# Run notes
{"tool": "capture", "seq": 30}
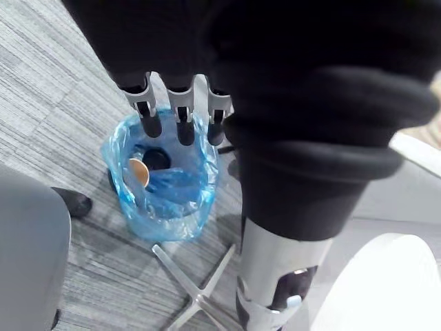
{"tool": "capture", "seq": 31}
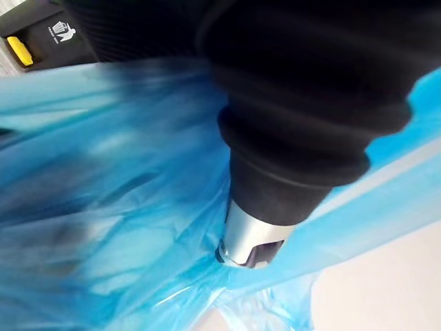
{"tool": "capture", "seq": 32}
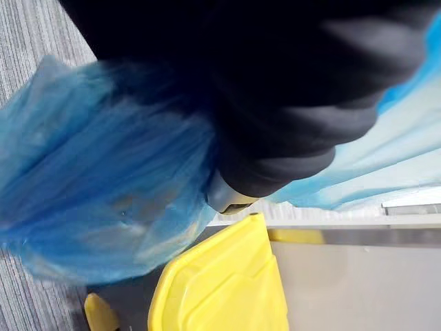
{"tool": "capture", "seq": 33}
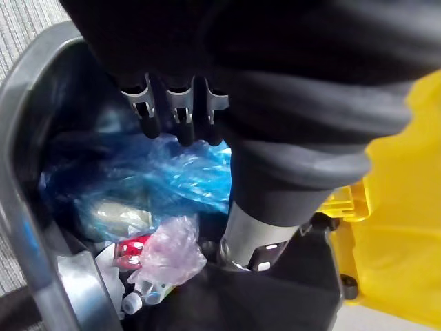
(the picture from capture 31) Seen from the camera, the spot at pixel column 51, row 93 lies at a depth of 151 millimetres.
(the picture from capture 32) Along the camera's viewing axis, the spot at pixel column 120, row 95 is 69 millimetres out.
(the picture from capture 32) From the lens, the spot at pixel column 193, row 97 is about 71 millimetres away.
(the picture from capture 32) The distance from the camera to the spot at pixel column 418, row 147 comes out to 121 millimetres.
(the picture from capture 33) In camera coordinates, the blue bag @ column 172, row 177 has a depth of 268 millimetres.
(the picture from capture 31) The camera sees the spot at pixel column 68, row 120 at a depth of 166 millimetres.
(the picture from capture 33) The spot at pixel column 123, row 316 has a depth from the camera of 315 millimetres.
